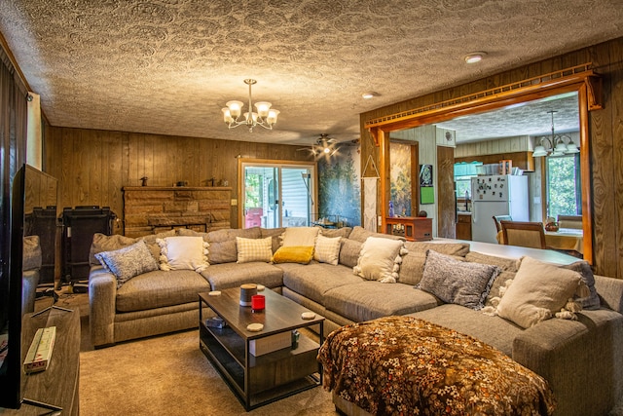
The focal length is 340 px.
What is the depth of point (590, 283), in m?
2.193
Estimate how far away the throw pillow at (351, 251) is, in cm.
408.2
